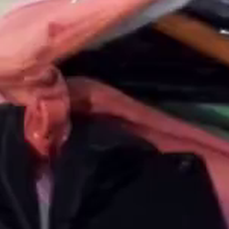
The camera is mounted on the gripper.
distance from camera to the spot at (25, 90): 19 cm.
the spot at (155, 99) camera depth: 22 cm.
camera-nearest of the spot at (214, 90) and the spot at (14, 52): The spot at (14, 52).
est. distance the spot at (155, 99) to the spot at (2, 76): 6 cm.
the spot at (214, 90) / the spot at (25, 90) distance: 8 cm.
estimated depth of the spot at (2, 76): 19 cm.
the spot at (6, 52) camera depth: 19 cm.
